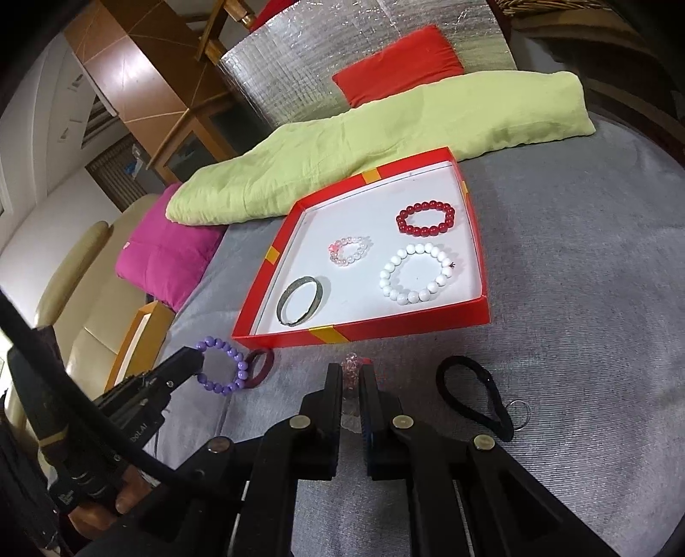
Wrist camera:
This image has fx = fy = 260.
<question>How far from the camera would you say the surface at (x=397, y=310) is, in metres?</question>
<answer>0.215</answer>
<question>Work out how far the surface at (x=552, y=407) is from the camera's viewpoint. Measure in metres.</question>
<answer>0.111</answer>
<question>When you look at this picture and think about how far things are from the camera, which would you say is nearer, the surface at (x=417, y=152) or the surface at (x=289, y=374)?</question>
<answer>surface at (x=289, y=374)</answer>
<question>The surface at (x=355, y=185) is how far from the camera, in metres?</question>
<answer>0.381</answer>
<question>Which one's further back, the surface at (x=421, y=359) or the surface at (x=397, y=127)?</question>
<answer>surface at (x=397, y=127)</answer>
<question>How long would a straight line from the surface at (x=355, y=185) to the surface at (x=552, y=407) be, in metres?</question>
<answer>0.379</answer>
